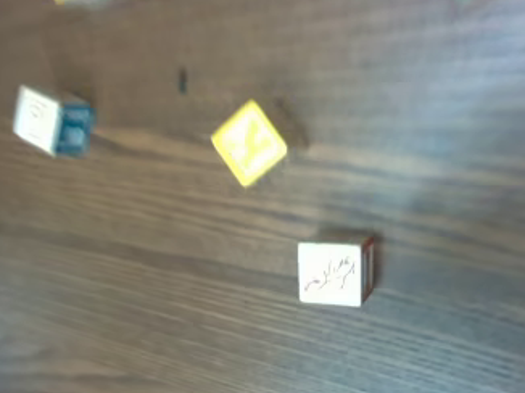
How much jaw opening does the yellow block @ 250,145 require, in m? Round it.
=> 0.03 meters
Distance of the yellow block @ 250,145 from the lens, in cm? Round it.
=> 25 centimeters
